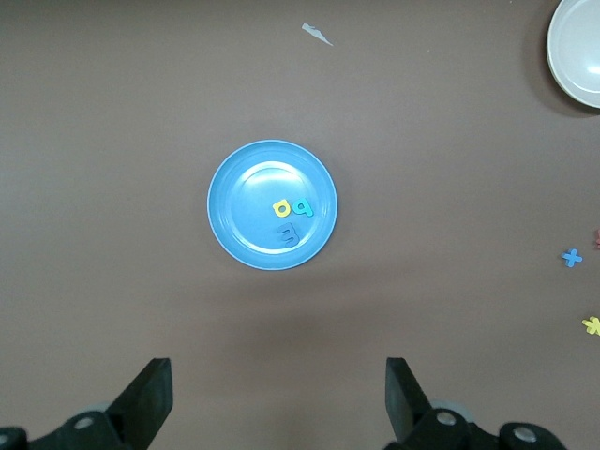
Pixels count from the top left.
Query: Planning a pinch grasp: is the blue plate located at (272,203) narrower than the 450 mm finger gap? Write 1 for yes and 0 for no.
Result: 1
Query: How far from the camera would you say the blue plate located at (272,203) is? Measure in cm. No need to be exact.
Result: 57
